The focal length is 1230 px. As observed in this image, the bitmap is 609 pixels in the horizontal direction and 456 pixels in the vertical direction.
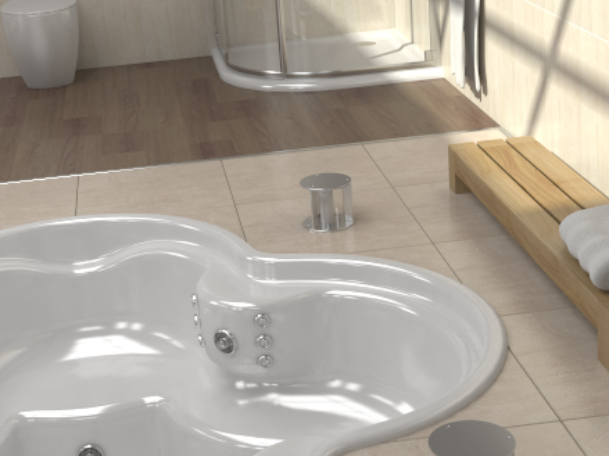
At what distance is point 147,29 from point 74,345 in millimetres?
2405

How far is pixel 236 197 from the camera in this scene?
3.90m

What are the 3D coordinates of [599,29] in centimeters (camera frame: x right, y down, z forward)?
(80, -54, 340)

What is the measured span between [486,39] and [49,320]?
1881 mm

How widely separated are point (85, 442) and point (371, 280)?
95 centimetres

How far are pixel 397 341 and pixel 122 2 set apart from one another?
3047 millimetres

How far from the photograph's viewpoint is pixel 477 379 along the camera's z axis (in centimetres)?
264

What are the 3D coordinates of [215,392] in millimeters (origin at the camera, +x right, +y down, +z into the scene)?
(-252, 465, 3483)

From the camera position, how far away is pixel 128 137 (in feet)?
15.2

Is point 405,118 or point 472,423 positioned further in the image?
point 405,118

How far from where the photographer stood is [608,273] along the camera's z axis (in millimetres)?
2684

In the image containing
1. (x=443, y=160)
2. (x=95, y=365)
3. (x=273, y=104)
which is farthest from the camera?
(x=273, y=104)

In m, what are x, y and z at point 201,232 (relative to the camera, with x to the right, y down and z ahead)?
(-0.30, 0.01, 3.61)

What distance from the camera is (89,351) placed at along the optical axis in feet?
12.4

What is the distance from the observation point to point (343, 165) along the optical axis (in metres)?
4.13

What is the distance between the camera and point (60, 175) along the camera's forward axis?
425 centimetres

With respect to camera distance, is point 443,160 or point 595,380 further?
point 443,160

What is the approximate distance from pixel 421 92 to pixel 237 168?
3.60ft

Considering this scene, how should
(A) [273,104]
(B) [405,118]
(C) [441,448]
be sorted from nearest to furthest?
(C) [441,448]
(B) [405,118]
(A) [273,104]

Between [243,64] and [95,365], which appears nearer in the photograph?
[95,365]

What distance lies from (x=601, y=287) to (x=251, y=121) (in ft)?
7.41

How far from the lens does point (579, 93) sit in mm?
3623

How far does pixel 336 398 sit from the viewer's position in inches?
132
